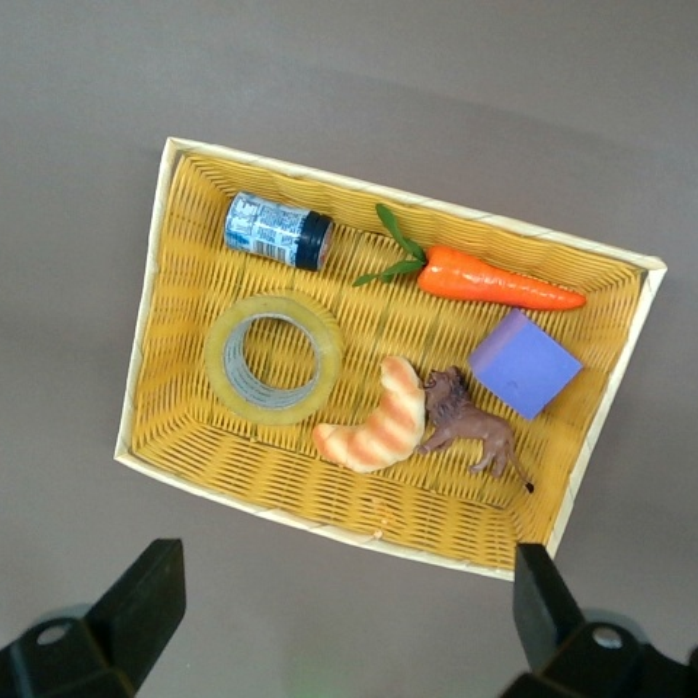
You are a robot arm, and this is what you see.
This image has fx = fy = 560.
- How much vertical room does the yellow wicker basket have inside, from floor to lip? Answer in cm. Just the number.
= 6.5
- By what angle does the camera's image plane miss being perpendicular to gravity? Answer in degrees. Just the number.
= 14
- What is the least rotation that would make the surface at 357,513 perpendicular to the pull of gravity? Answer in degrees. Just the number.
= 61
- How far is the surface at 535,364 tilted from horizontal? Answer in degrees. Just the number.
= 1
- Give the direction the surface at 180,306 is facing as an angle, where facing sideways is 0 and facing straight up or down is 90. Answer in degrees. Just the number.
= 19
